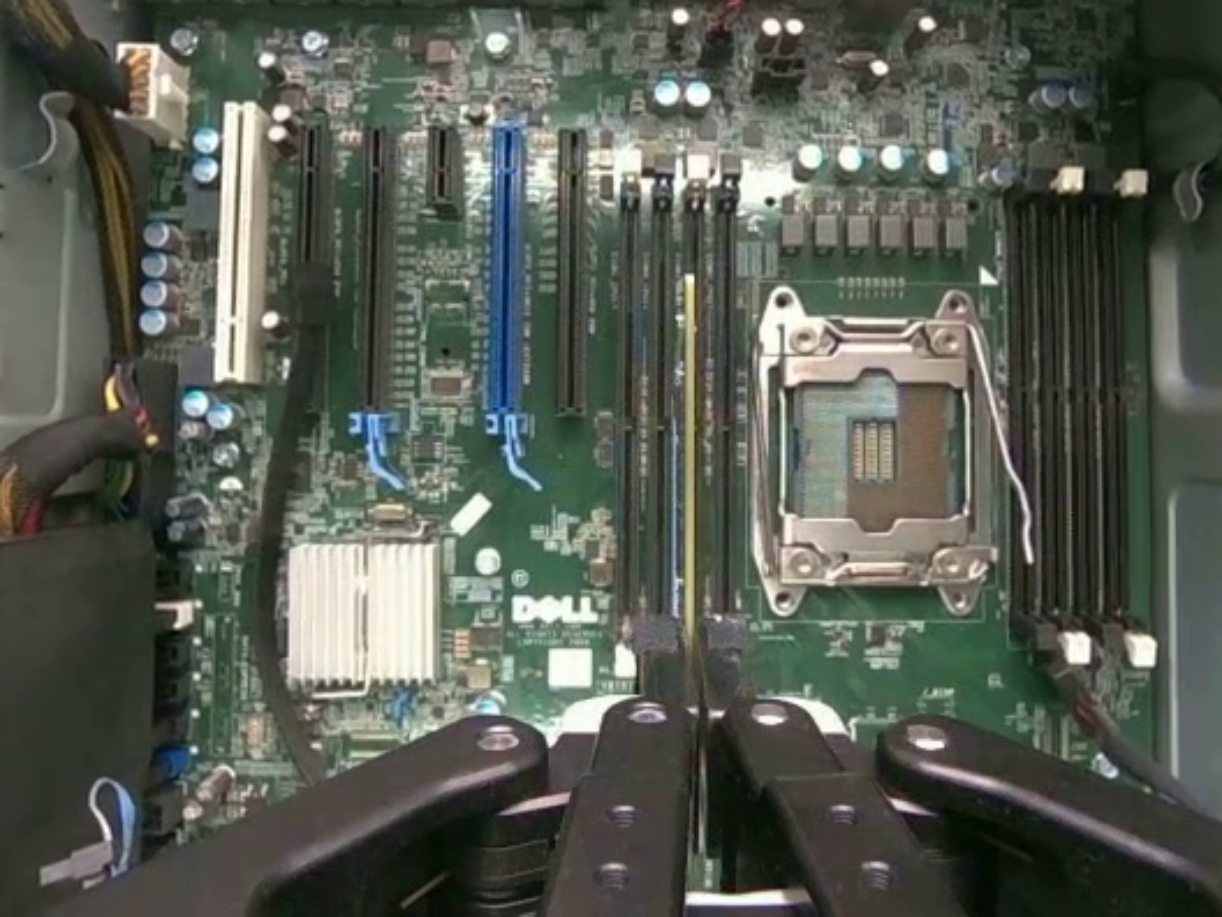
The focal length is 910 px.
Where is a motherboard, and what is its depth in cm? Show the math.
Position in the image: (619, 313)
Edge pixels: (181, 419), (1026, 359)
Apparent size = √((1026 - 181)² + (419 - 359)²) = 847 px
Actual size ≈ 26.5 cm
Depth = focal length × actual size / apparent size = 910 × 26.5 / 847 = 28.5 cm
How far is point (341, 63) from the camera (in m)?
0.292
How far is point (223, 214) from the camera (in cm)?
27.3
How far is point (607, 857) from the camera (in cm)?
7.7
